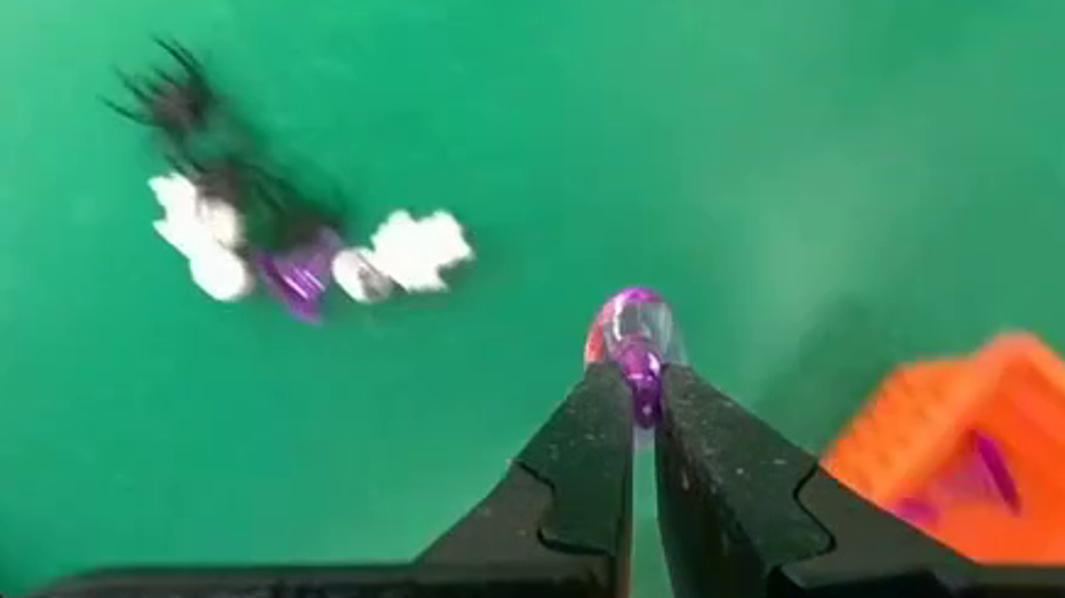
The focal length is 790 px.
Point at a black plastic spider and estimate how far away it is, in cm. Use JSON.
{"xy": [177, 98], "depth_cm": 22.1}
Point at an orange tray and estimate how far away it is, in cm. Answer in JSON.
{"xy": [990, 447], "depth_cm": 22.2}
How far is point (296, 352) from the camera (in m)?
0.226
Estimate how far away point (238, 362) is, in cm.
22.6
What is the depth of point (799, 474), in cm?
7.3
